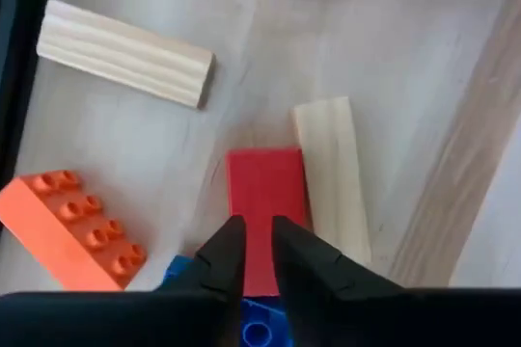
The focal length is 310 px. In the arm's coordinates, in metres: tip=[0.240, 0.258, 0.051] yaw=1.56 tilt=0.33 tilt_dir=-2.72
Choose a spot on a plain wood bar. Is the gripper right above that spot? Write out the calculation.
Plain wood bar: pixel (332, 173)
Where the gripper would land: (258, 224)
Offset right in the image: about 0.032 m
Offset up in the image: about 0.019 m
Image right, in the arm's axes = (cos(yaw), sin(yaw)) = (cos(1.56), sin(1.56)) = (0.011, 1.000)
Image up, in the arm's axes = (-sin(yaw), cos(yaw)) = (-1.000, 0.011)
Move = offset right * image right + offset up * image up = 0.032 * (0.011, 1.000) + 0.019 * (-1.000, 0.011) = (-0.019, 0.032) m
New position = tip + move = (0.240, 0.258) + (-0.019, 0.032) = (0.221, 0.290) m
Length of the move = sqrt((-0.019)^2 + 0.032^2) = 0.037 m
Lined up (within 0.02 m)? 0.037 >= 0.02, so no
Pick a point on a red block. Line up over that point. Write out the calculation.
Red block: pixel (267, 208)
Where the gripper would land: (258, 224)
Offset right in the image: about 0.004 m
Offset up in the image: about 0.006 m
Image right, in the arm's axes = (cos(yaw), sin(yaw)) = (cos(1.56), sin(1.56)) = (0.011, 1.000)
Image up, in the arm's axes = (-sin(yaw), cos(yaw)) = (-1.000, 0.011)
Move = offset right * image right + offset up * image up = 0.004 * (0.011, 1.000) + 0.006 * (-1.000, 0.011) = (-0.006, 0.004) m
New position = tip + move = (0.240, 0.258) + (-0.006, 0.004) = (0.234, 0.262) m
Length of the move = sqrt((-0.006)^2 + 0.004^2) = 0.007 m
Lined up to begin with (within 0.02 m)? 0.007 < 0.02, so yes
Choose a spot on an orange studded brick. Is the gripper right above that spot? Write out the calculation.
Orange studded brick: pixel (68, 228)
Where the gripper would land: (258, 224)
Offset right in the image: about -0.079 m
Offset up in the image: about -0.003 m
Image right, in the arm's axes = (cos(yaw), sin(yaw)) = (cos(1.56), sin(1.56)) = (0.011, 1.000)
Image up, in the arm's axes = (-sin(yaw), cos(yaw)) = (-1.000, 0.011)
Move = offset right * image right + offset up * image up = -0.079 * (0.011, 1.000) + (-0.003) * (-1.000, 0.011) = (0.002, -0.079) m
New position = tip + move = (0.240, 0.258) + (0.002, -0.079) = (0.242, 0.179) m
Length of the move = sqrt(0.002^2 + (-0.079)^2) = 0.079 m
Lined up (within 0.02 m)? 0.079 >= 0.02, so no
